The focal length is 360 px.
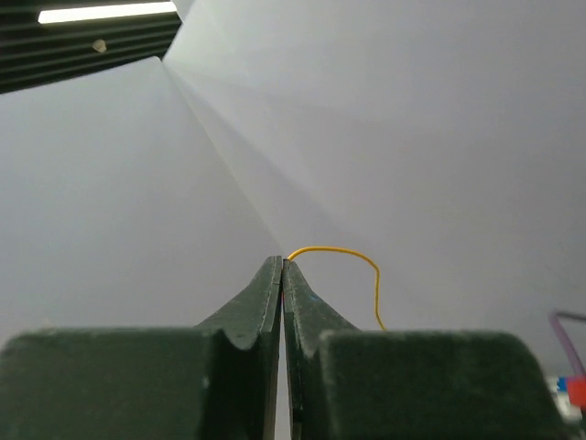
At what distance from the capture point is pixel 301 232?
0.882 meters

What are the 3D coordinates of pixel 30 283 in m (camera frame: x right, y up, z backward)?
(-0.419, -0.099, -0.582)

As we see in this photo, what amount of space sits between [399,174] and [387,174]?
22 millimetres

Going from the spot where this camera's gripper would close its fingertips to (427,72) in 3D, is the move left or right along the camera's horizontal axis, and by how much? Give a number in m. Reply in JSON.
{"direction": "right", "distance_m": 0.214}

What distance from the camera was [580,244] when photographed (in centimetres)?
55.4

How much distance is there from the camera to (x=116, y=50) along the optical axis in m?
2.820

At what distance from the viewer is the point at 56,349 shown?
0.033 metres

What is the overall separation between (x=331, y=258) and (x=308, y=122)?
33.9cm

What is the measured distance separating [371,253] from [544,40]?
0.472m

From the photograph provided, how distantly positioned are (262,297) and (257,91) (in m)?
0.690

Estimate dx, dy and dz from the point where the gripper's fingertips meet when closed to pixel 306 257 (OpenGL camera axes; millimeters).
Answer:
(55, -70, -788)

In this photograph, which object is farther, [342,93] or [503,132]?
[342,93]

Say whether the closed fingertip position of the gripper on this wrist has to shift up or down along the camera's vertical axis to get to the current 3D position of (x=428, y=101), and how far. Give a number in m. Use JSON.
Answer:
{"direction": "up", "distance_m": 0.208}

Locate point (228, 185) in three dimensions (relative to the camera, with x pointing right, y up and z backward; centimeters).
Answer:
(-14.6, 9.6, -91.5)

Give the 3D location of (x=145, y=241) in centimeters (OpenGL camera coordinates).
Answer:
(-28.7, -3.7, -73.2)

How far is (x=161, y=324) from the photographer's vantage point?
0.704 m

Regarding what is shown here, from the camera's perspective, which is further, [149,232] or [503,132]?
[149,232]

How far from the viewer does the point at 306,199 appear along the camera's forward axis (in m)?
0.813

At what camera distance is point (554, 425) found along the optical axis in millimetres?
29

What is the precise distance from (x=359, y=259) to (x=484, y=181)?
328 mm

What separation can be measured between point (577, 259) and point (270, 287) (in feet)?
2.167

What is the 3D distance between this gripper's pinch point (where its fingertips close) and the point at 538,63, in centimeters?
50.9

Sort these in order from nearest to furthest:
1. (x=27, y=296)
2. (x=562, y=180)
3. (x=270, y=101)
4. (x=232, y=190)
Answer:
(x=562, y=180), (x=27, y=296), (x=270, y=101), (x=232, y=190)

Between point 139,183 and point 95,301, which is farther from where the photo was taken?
point 139,183

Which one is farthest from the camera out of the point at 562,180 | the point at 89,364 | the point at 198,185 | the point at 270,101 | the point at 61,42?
the point at 61,42

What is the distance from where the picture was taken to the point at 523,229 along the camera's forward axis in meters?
0.585

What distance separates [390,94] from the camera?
1.901 ft
